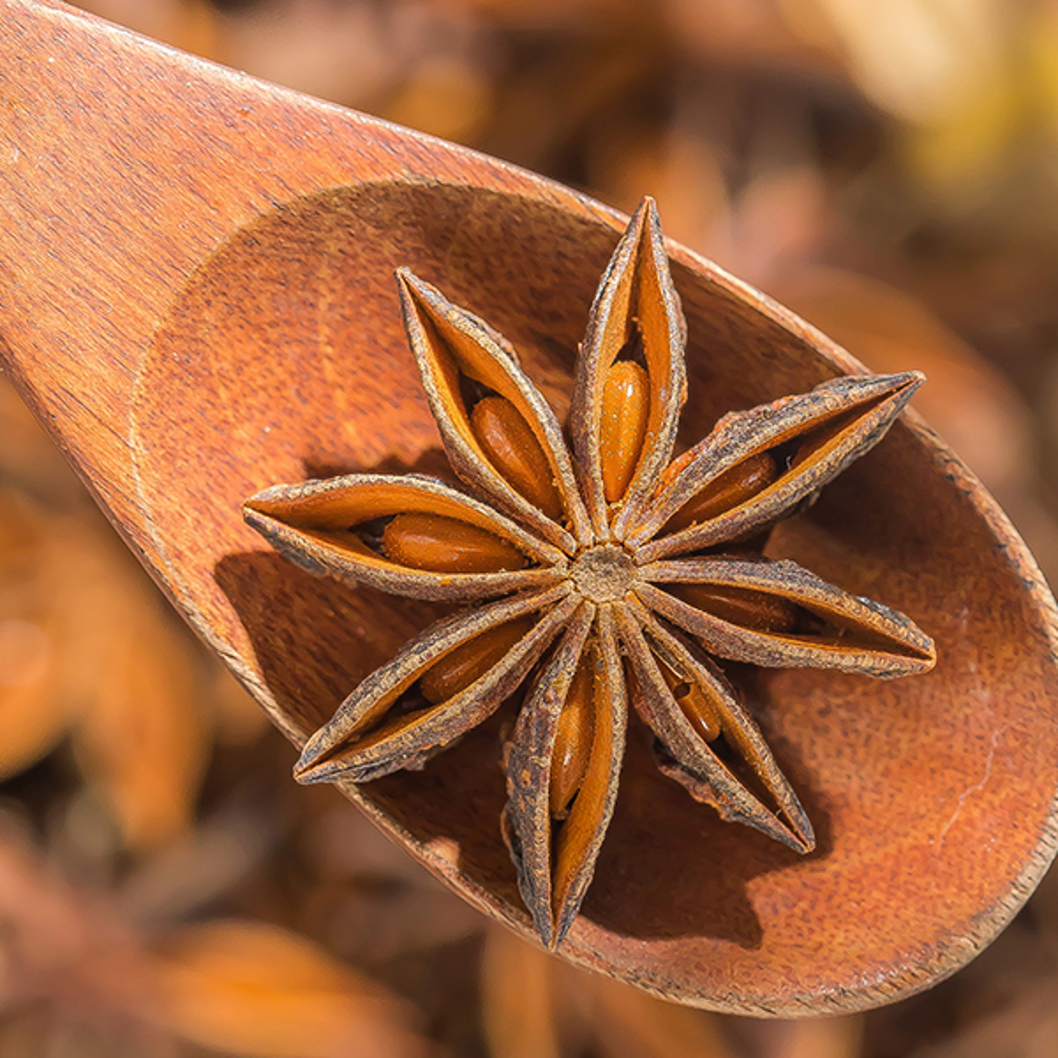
Query: Not the length, the width: how wide is the spice husk at pixel (595, 575), in inches? Answer in JSON.
Result: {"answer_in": 1.1}
Query: How far does the camera sit from the glossy brown seed at pixel (572, 741), in inches? Answer in JSON.
Result: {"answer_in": 2.2}
